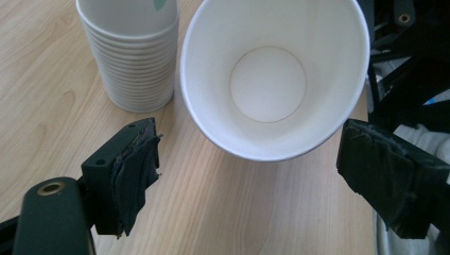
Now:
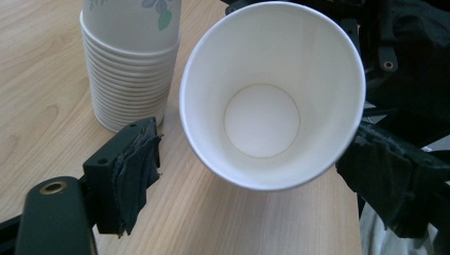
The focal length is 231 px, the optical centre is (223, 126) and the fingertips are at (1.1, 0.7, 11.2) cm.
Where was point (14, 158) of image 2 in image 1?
[46, 145]
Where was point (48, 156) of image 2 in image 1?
[74, 140]
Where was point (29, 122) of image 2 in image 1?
[51, 110]
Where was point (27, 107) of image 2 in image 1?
[46, 96]
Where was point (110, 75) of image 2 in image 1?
[116, 61]
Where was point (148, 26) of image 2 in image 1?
[144, 8]
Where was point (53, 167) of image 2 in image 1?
[81, 149]
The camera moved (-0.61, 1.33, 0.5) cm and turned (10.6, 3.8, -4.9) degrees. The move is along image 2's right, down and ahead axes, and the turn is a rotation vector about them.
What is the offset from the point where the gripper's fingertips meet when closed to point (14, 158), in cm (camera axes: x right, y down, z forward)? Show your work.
Match in image 1: (46, 145)
Lens distortion: small
With the camera's turn undone = (46, 145) rotated by (-10.6, -3.8, 4.9) degrees = (12, 174)
Disparity in y = 174 - 158 = 16 px
Pixels from centre = 174 - 126 = 48 px
Depth = (focal length * move down - pixels from centre * move ahead) / disparity = (231 * 1.33 - 48 * 0.5) / 16 = (307.23 - 24) / 16 = 283.23 / 16 = 17.7 cm
Right of the camera: about -16.2 cm
Down from the camera: about 2.5 cm
Offset = (right, down, depth) - fingertips = (-16.2, 2.5, 17.7) - (1.1, 0.7, 11.2) = (-17.3, 1.8, 6.5) cm
Is that point where the fingertips would close? no
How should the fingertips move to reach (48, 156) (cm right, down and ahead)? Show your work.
Match in image 1: (74, 140)
Lens distortion: small
With the camera's turn undone = (74, 140) rotated by (-10.6, -3.8, 4.9) degrees = (45, 171)
Disparity in y = 171 - 156 = 15 px
Pixels from centre = 171 - 126 = 45 px
Depth = (focal length * move down - pixels from centre * move ahead) / disparity = (231 * 1.33 - 45 * 0.5) / 15 = (307.23 - 22.5) / 15 = 284.73 / 15 = 19.0 cm
Right of the camera: about -14.6 cm
Down from the camera: about 2.5 cm
Offset = (right, down, depth) - fingertips = (-14.6, 2.5, 19.0) - (1.1, 0.7, 11.2) = (-15.7, 1.8, 7.8) cm
Is that point where the fingertips would close? no
